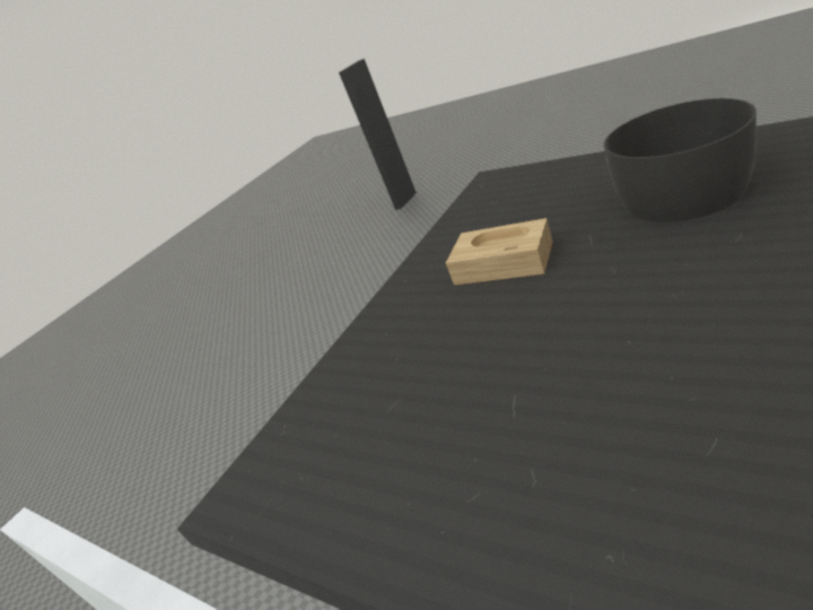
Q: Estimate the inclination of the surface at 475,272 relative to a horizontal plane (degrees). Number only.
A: 90
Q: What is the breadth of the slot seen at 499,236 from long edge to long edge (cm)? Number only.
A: 4
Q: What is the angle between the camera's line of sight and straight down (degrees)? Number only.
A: 61
